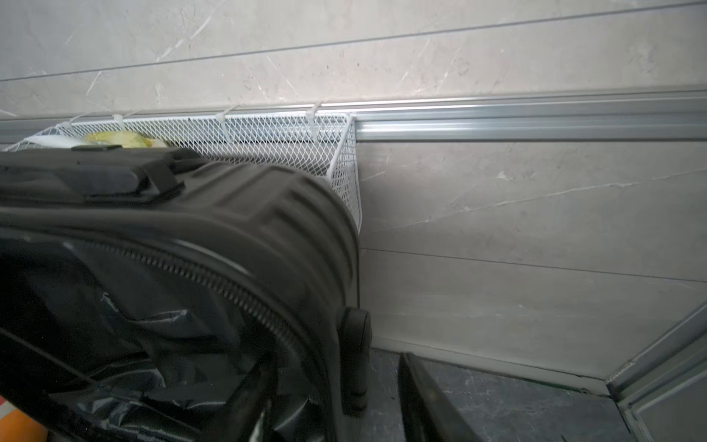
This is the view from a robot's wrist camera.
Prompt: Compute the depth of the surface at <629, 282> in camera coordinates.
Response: The range from the camera to the surface at <629, 282> is 12.1 inches.

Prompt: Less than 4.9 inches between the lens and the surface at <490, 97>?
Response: no

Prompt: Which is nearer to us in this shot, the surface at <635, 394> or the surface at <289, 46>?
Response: Of the surface at <635, 394> and the surface at <289, 46>, the shallower in depth is the surface at <289, 46>.

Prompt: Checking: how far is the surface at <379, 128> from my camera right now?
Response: The camera sees the surface at <379, 128> at a depth of 10.0 inches.

